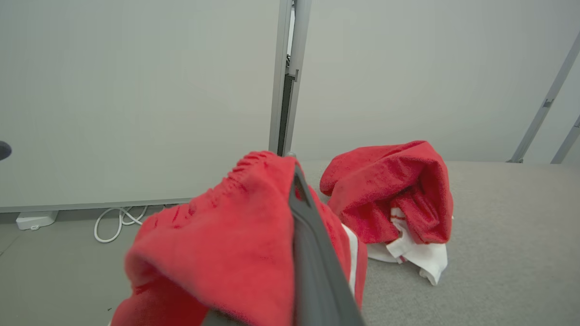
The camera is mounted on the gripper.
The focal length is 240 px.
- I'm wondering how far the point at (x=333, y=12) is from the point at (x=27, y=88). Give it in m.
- That's roughly 0.767 meters.
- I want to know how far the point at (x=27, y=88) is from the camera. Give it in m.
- Approximately 0.507 meters.
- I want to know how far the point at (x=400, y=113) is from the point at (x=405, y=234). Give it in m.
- I get 0.654 meters.
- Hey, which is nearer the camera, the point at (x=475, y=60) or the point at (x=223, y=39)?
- The nearer one is the point at (x=223, y=39).
